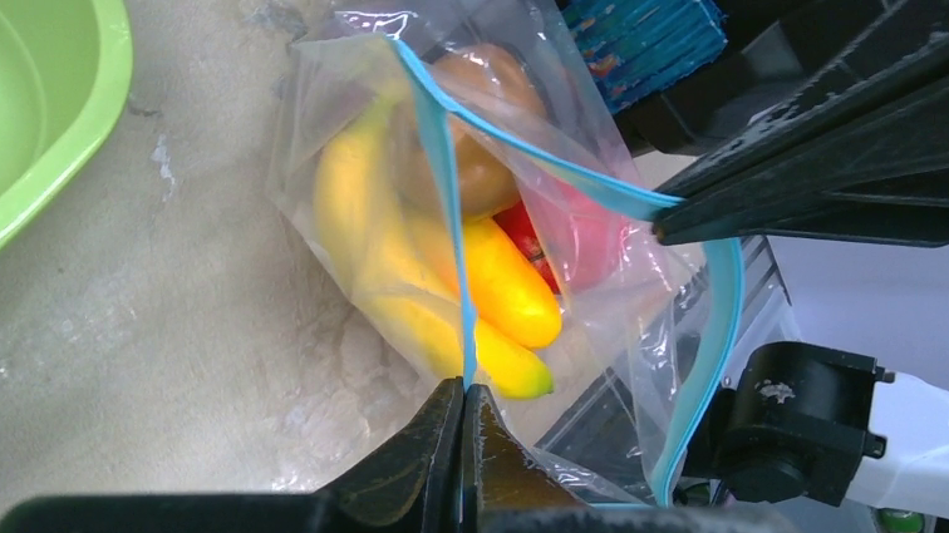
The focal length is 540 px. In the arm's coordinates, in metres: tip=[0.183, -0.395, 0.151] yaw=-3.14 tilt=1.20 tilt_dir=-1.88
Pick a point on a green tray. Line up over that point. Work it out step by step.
Green tray: pixel (40, 49)
Spot straight below the gripper: (292, 411)
Error right in the picture ≈ -0.113 m
Error up in the picture ≈ 0.118 m
Picture right, in the arm's axes = (cos(yaw), sin(yaw)) = (cos(-3.14), sin(-3.14)) = (-1.000, -0.002)
Picture up, in the arm's axes = (-sin(yaw), cos(yaw)) = (0.002, -1.000)
Move = error right × picture right + error up × picture up = -0.113 × (-1.000, -0.002) + 0.118 × (0.002, -1.000) = (0.113, -0.118) m
New position = tip + move = (0.183, -0.395) + (0.113, -0.118) = (0.296, -0.513) m
Distance to move = √(0.113² + (-0.118)²) = 0.163 m
Lined up before the move (within 0.02 m)? 0.163 ≥ 0.02, so no
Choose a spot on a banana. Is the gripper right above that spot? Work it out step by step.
Banana: pixel (391, 285)
Spot straight below the gripper: (292, 411)
Error right in the picture ≈ 0.009 m
Error up in the picture ≈ 0.046 m
Picture right, in the arm's axes = (cos(yaw), sin(yaw)) = (cos(-3.14), sin(-3.14)) = (-1.000, -0.002)
Picture up, in the arm's axes = (-sin(yaw), cos(yaw)) = (0.002, -1.000)
Move = error right × picture right + error up × picture up = 0.009 × (-1.000, -0.002) + 0.046 × (0.002, -1.000) = (-0.009, -0.046) m
New position = tip + move = (0.183, -0.395) + (-0.009, -0.046) = (0.174, -0.441) m
Distance to move = √((-0.009)² + (-0.046)²) = 0.047 m
Lined up (within 0.02 m)? 0.047 ≥ 0.02, so no
